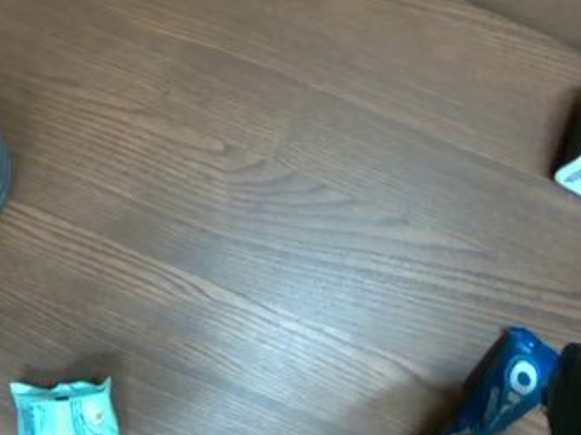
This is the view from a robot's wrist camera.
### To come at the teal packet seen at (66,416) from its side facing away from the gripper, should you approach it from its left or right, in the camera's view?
left

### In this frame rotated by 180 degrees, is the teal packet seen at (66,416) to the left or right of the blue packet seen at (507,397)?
right

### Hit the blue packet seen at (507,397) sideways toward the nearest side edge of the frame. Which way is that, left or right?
right

